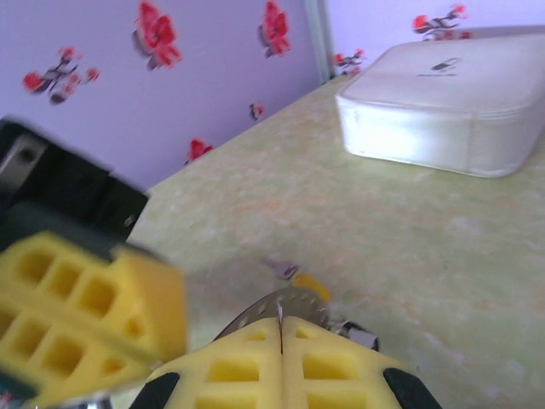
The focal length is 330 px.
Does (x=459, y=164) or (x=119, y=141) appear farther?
(x=119, y=141)

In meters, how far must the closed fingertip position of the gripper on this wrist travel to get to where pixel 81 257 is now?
0.067

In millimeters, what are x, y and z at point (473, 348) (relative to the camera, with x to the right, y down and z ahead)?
(163, 118, 270)

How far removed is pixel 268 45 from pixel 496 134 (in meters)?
0.565

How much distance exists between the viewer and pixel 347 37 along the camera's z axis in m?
0.786

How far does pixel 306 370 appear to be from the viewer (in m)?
0.071

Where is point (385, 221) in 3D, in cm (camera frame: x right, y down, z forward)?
(13.5, 2.1, 40.4)

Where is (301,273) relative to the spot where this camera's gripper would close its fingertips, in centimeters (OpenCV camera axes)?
(2.9, 4.2, 28.5)

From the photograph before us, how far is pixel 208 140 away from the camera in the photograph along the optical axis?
77.5 cm

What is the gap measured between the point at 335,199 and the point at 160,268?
14.48 inches

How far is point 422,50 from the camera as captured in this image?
539 millimetres

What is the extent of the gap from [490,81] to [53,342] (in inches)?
19.50

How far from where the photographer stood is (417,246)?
1.190ft

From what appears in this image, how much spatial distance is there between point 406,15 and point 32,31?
0.664 metres

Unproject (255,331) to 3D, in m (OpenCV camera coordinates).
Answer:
(-0.005, 0.031, 0.082)

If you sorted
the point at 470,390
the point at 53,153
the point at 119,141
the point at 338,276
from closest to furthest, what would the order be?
the point at 53,153
the point at 470,390
the point at 338,276
the point at 119,141

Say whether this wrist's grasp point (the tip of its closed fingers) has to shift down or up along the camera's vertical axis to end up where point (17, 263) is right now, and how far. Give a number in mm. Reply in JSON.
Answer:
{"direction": "up", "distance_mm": 18}

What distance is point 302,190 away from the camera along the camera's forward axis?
499mm

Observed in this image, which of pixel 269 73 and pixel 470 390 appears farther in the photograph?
pixel 269 73

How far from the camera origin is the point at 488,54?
0.460 metres

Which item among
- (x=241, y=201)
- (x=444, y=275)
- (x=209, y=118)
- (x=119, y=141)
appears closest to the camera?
(x=444, y=275)

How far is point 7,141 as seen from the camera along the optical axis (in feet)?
0.416

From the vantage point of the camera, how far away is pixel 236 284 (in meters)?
0.394

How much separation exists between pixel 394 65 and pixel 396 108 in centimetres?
13.7

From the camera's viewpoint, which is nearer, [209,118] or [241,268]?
[241,268]

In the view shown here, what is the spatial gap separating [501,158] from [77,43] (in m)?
0.676

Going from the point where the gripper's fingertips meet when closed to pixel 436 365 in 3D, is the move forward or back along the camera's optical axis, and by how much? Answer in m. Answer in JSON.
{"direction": "forward", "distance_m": 0.176}
